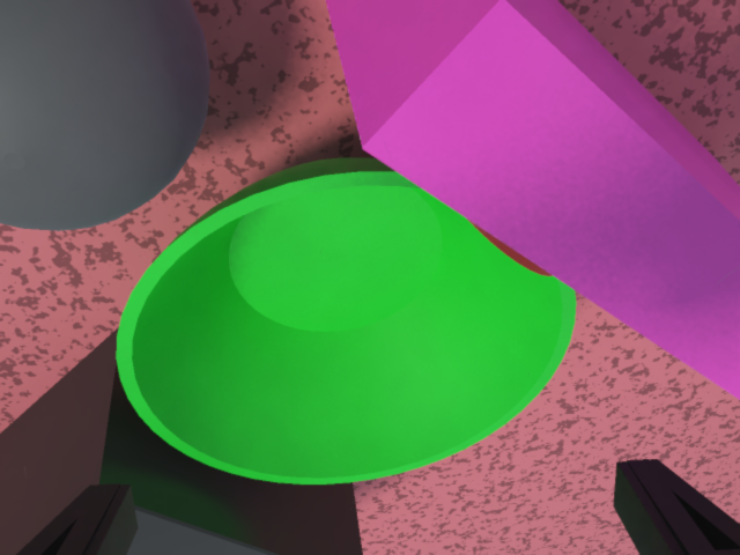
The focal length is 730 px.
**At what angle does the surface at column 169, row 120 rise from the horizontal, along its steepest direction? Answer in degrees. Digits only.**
50

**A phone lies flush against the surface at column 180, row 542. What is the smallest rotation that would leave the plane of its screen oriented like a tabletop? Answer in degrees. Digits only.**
0

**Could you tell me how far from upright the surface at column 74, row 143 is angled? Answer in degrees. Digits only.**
67

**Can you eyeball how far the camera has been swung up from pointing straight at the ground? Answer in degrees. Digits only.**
44

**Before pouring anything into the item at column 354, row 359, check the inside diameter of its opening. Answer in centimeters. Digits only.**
12.1

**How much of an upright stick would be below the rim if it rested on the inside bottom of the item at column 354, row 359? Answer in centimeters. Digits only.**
4.4

